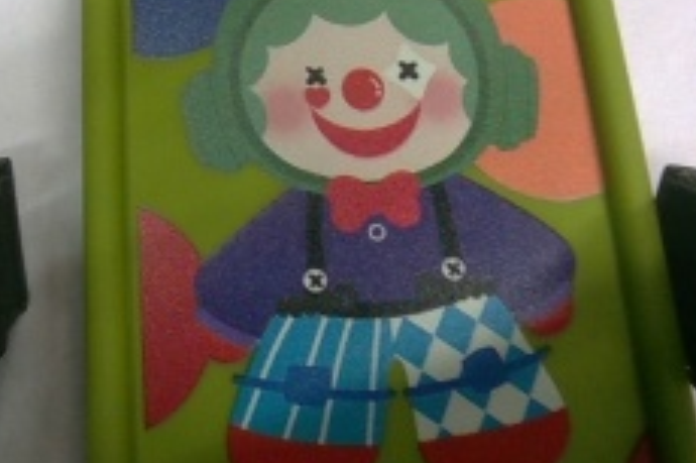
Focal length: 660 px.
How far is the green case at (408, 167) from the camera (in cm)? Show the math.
True size ~ 7.5 cm
Endpoints: (85, 169), (642, 166)
Apparent size = sqrt((642 - 85)**2 + (169 - 166)**2) = 557 px
Distance = focal length * true size / apparent size = 660 * 7.5 / 557 = 8.9 cm
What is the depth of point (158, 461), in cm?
8.2
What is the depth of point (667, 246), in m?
0.08
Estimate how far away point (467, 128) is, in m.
0.09
